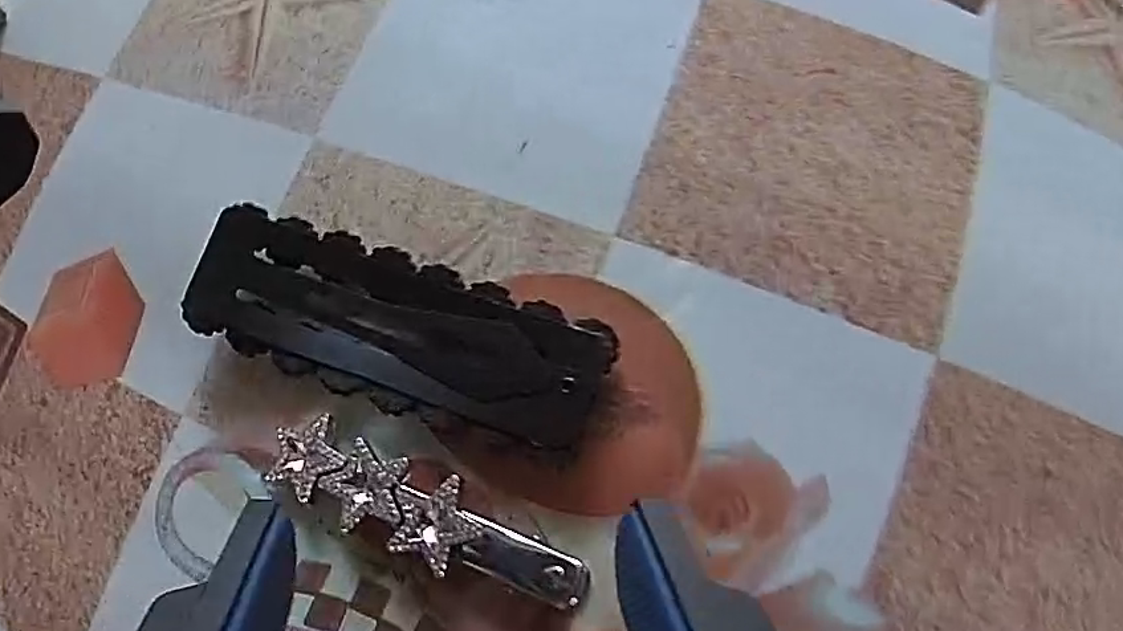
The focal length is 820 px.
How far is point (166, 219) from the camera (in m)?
0.174
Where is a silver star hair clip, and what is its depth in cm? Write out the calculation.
Pixel: (366, 485)
Edge pixels: (278, 448), (588, 590)
Apparent size = √((588 − 278)² + (590 − 448)²) = 341 px
Real size ≈ 6.2 cm
Depth = focal length × real size ÷ apparent size = 820 × 6.2 ÷ 341 = 14.9 cm
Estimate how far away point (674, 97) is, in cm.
15.7
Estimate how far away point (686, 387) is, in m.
0.143
